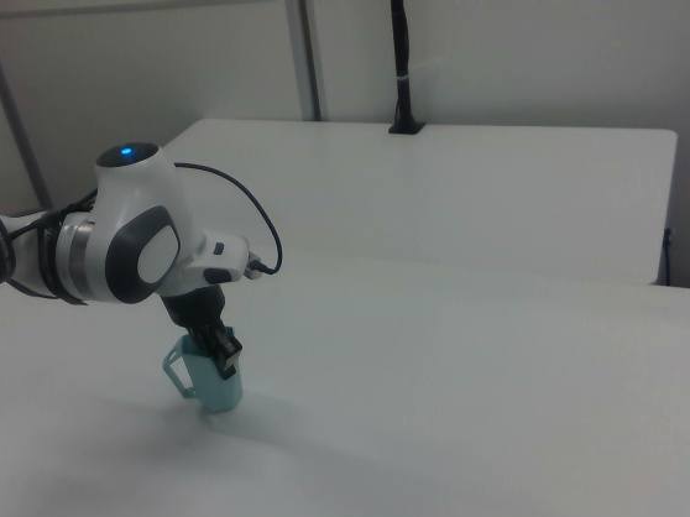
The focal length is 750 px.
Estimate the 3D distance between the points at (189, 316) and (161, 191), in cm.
17.7
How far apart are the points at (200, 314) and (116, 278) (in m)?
0.180
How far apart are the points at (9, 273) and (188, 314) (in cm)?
21.9
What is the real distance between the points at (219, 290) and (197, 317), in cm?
4.5
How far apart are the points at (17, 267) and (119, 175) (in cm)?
14.4
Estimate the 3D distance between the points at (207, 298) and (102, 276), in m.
0.184
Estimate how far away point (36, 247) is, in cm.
78.5
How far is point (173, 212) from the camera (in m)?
0.824
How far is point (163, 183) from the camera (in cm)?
80.7
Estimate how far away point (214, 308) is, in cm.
92.7
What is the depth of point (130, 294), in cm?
77.3
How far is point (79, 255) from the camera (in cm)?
75.9
